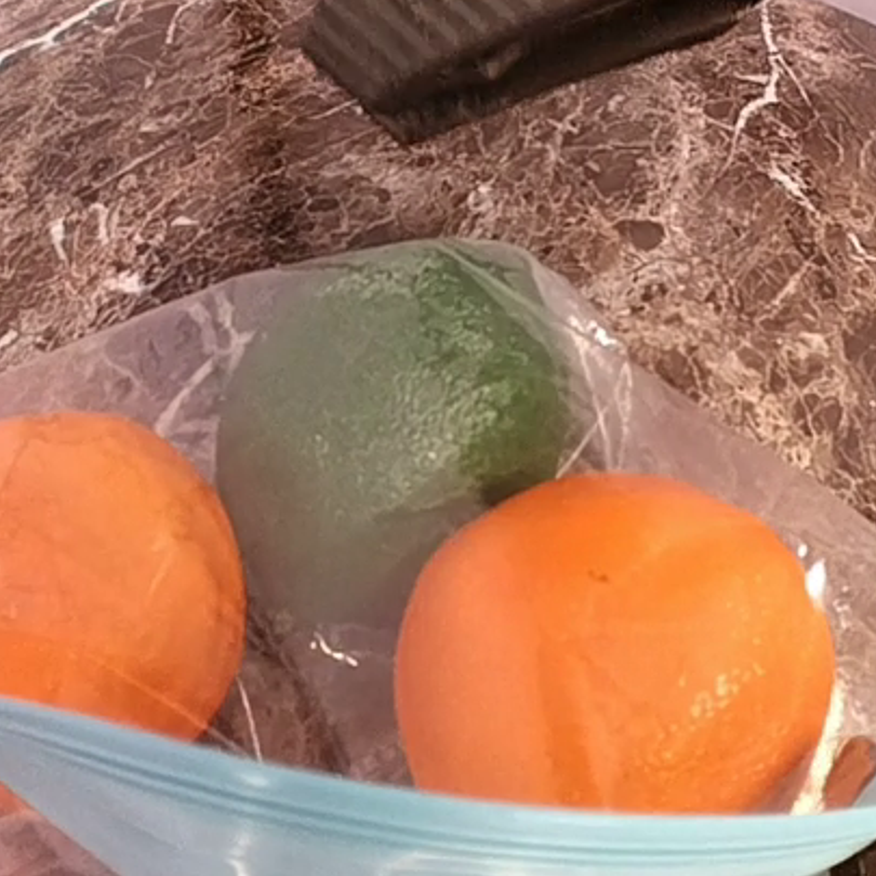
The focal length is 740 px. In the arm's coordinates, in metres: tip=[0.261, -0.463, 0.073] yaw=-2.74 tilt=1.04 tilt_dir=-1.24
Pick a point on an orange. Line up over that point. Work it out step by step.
Orange: at (617, 639)
Going straight down, the gripper lands at: (522, 796)
Error right in the picture ≈ 0.012 m
Error up in the picture ≈ 0.021 m
Picture right, in the arm's axes = (cos(yaw), sin(yaw)) = (cos(-2.74), sin(-2.74)) = (-0.920, -0.391)
Picture up, in the arm's axes = (-sin(yaw), cos(yaw)) = (0.391, -0.920)
Move = error right * picture right + error up * picture up = 0.012 * (-0.920, -0.391) + 0.021 * (0.391, -0.920) = (-0.003, -0.024) m
Goal = tip + move = (0.261, -0.463) + (-0.003, -0.024) = (0.258, -0.487) m
Distance to move = sqrt((-0.003)^2 + (-0.024)^2) = 0.024 m
Lined up before moving (within 0.02 m)? 0.024 >= 0.02, so no
